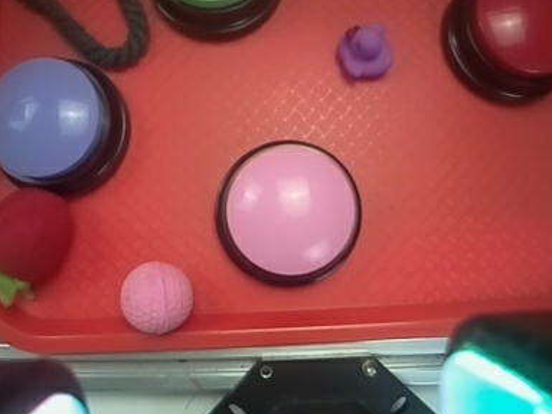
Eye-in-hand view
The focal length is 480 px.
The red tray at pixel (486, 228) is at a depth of 29.6cm.
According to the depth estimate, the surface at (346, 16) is 30.7cm from the camera.
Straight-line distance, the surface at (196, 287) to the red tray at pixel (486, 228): 18.4cm.
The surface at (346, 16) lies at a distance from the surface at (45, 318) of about 26.6cm.
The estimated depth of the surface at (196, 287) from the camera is 28.6cm.
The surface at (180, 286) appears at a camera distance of 26.3cm.
